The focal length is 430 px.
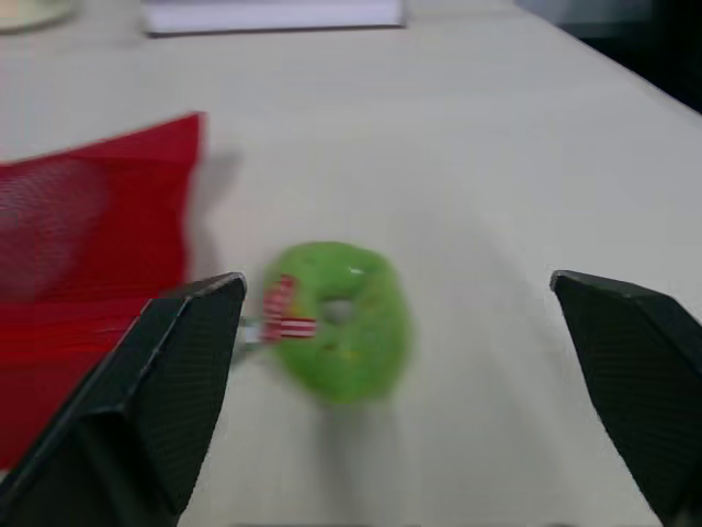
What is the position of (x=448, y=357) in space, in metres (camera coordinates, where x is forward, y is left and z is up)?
(0.156, -0.034, -0.034)

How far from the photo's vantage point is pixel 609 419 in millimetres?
81

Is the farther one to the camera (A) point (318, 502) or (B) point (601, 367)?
(A) point (318, 502)

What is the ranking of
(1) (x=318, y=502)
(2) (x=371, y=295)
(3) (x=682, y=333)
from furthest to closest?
(2) (x=371, y=295) > (1) (x=318, y=502) > (3) (x=682, y=333)

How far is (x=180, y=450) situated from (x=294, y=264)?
122 mm

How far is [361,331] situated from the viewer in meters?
0.17

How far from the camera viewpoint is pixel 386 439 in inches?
5.36

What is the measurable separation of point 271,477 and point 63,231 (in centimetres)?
14.6

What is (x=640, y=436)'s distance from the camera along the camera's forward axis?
7.2cm

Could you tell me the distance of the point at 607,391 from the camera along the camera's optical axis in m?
0.08

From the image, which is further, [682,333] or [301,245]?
[301,245]

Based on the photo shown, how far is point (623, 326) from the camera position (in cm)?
7.5

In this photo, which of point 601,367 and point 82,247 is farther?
point 82,247

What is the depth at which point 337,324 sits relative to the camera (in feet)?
0.55

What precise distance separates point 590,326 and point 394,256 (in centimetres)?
11.5

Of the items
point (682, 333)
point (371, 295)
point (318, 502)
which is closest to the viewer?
point (682, 333)

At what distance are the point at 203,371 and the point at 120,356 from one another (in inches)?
0.68

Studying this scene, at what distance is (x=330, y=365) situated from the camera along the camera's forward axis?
15.3cm

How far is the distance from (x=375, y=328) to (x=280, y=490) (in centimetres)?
6.6

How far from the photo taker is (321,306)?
175 millimetres

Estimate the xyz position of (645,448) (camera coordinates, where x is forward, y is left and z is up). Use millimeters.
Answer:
(71, -48, -31)

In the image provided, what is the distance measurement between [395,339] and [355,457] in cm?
4.6

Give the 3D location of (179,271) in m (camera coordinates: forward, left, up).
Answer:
(0.188, 0.078, -0.004)
